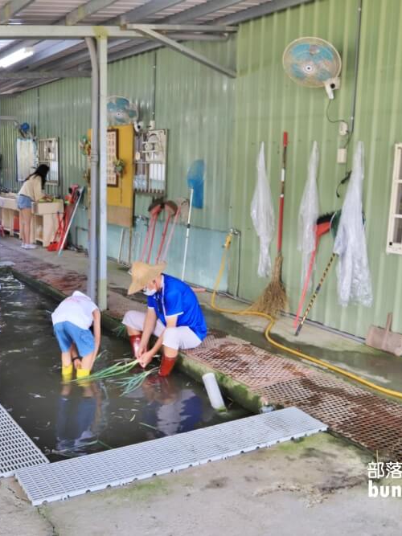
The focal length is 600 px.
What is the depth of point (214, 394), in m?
4.52
